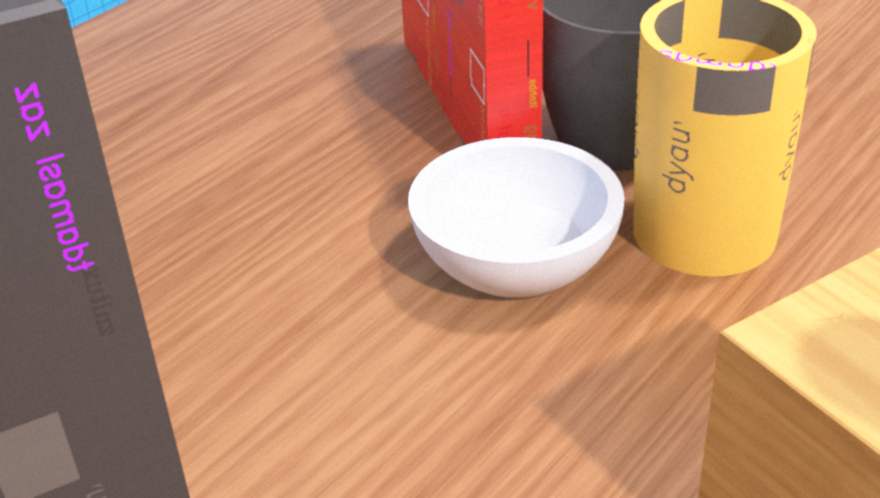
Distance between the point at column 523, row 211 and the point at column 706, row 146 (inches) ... 2.8
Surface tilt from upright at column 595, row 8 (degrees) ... 5
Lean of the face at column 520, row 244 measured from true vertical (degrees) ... 90
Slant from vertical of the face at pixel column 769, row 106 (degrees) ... 1
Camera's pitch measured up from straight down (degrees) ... 52
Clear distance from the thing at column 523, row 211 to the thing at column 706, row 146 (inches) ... 0.2
